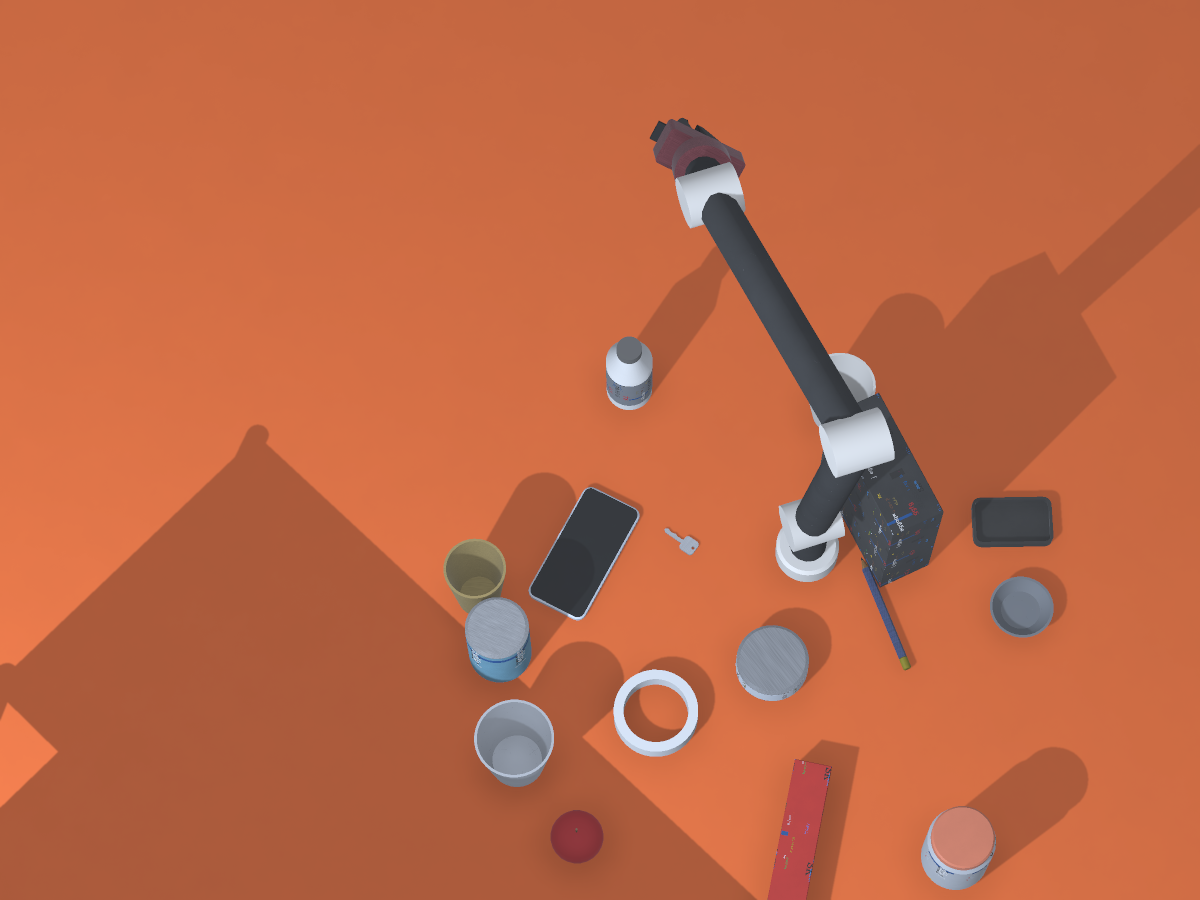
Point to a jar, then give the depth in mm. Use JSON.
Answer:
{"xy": [958, 848], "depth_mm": 3588}

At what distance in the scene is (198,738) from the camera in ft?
12.313

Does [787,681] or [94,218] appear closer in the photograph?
[787,681]

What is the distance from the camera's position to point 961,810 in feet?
11.818

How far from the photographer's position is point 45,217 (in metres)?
3.979

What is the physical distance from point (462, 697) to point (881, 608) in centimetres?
50.6

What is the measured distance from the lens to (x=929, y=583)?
3808mm

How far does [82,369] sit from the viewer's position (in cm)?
391.0

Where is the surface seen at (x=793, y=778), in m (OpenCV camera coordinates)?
(0.223, 0.379, 3.692)

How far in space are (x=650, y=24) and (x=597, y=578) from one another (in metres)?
0.741

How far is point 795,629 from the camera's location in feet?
12.436

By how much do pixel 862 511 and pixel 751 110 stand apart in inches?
23.40

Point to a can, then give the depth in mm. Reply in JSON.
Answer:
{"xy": [498, 639], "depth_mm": 3676}

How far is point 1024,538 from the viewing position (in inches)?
150.50

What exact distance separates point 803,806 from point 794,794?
0.057ft

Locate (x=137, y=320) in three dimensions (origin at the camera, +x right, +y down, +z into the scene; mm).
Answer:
(-568, -159, 3931)

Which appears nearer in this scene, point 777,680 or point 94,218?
point 777,680

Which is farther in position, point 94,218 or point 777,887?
point 94,218

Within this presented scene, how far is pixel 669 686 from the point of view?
3764mm
